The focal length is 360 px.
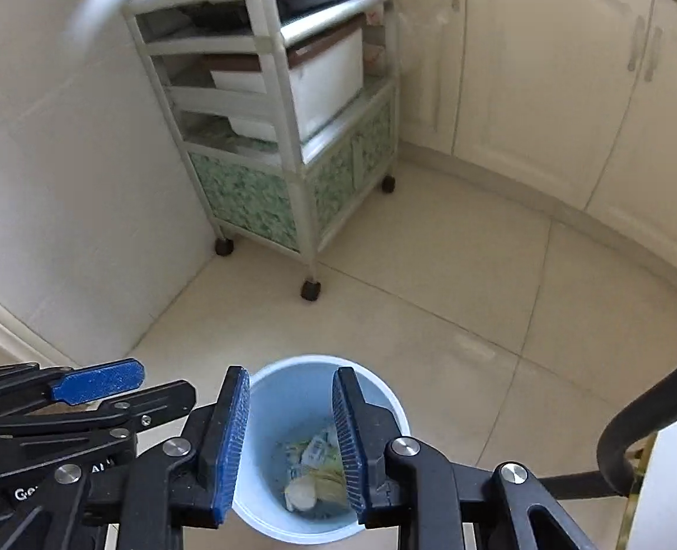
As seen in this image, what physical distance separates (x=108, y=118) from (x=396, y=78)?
2.139ft

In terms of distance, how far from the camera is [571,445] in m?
0.63

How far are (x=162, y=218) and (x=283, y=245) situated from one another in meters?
0.29

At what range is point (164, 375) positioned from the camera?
2.582ft

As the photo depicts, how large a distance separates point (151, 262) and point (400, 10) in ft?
2.86

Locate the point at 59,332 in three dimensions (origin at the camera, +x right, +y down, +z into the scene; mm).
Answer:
(-579, 118, 591)

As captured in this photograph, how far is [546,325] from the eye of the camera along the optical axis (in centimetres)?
81.1

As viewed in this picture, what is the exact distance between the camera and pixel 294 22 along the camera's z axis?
42.4 cm

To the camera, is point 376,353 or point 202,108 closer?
point 202,108

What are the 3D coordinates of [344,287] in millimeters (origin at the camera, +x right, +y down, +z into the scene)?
(15, 30, 908)

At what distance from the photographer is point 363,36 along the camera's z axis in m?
0.70

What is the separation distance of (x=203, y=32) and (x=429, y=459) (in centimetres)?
59.9

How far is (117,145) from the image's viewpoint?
0.57 meters

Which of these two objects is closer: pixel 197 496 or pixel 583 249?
pixel 197 496

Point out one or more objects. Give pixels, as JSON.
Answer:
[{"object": "bin", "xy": [290, 530]}]

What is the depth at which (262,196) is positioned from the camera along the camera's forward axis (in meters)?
0.71

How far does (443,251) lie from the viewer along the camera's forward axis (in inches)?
37.52

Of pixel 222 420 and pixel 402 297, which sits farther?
pixel 402 297
